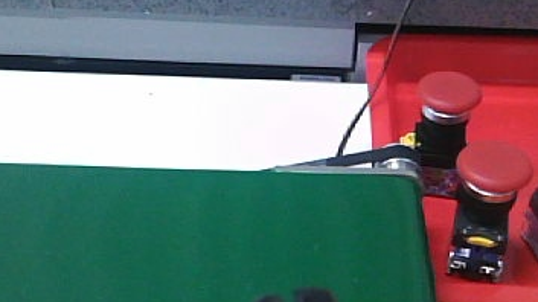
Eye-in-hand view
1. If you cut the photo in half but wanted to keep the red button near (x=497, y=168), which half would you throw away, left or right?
left
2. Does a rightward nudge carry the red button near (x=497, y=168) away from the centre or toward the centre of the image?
away from the centre
